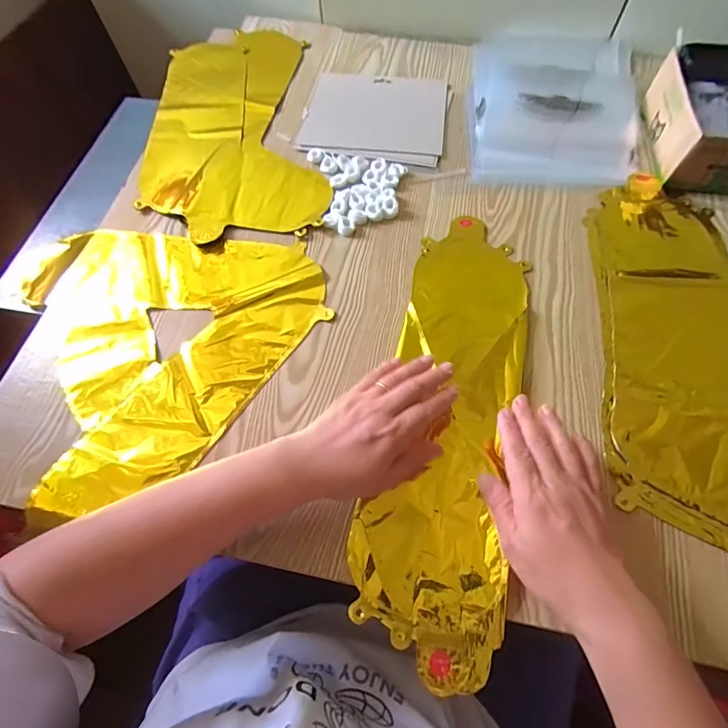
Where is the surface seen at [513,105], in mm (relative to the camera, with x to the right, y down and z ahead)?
(217, -375, 586)

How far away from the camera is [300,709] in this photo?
0.26 meters

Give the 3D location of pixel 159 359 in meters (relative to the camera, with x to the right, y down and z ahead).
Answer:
(-0.213, -0.005, 0.421)

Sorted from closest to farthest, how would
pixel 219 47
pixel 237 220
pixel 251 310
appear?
pixel 251 310 < pixel 237 220 < pixel 219 47

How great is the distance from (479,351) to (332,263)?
0.647 feet

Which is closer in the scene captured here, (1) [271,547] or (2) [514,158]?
(1) [271,547]

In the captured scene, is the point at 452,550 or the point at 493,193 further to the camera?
the point at 493,193

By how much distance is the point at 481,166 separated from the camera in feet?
1.78

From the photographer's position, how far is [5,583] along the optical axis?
23.6 centimetres

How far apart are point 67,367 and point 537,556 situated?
18.36 inches

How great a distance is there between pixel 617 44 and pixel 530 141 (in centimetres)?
26.9

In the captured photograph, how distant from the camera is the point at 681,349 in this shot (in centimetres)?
40.3

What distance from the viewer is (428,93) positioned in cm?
61.1

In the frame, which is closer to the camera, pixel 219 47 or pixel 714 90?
pixel 714 90

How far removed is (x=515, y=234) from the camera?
0.49 meters

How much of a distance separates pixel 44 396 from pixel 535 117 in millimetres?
705

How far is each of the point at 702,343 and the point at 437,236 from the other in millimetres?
296

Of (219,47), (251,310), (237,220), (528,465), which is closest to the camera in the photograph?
(528,465)

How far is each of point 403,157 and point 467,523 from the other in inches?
18.17

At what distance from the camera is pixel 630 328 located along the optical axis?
0.42 m

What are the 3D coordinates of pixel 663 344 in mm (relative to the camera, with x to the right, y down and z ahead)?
(301, -20, 407)

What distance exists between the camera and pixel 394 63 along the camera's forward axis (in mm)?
648

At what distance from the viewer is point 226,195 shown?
1.705 feet
